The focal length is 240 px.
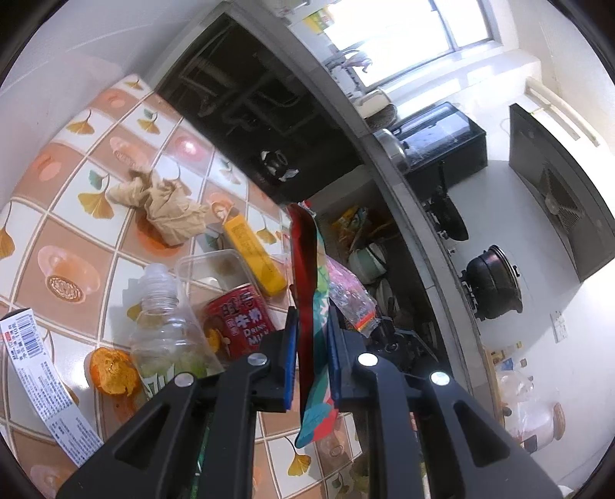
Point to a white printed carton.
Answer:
(39, 387)

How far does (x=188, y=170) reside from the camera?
13.43 inches

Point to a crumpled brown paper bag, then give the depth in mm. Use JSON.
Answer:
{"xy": [169, 211], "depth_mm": 234}

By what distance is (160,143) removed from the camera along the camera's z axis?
305 mm

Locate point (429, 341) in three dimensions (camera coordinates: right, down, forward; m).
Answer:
(0.588, 0.405, 0.979)

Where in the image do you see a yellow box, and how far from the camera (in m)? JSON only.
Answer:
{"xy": [253, 253], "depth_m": 0.291}

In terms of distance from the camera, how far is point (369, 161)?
101.2 cm

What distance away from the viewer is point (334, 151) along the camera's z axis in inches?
50.35

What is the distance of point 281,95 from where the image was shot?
1038 mm

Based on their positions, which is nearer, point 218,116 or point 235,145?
point 218,116

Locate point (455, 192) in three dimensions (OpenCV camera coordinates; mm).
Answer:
(909, -396, 1212)

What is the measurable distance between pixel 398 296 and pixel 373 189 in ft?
1.849

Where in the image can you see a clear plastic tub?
[215, 265]

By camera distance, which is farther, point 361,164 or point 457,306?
point 361,164

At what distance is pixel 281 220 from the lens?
546 millimetres

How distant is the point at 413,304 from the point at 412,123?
3.637ft

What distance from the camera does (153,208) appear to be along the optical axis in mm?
226

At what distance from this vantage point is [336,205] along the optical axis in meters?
1.121

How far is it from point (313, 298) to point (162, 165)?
1.111ft

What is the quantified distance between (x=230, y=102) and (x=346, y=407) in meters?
1.374

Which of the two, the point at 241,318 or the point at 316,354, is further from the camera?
the point at 241,318

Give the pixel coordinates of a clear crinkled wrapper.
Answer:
[349,296]

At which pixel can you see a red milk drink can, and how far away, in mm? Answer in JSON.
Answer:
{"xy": [240, 318], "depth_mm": 232}
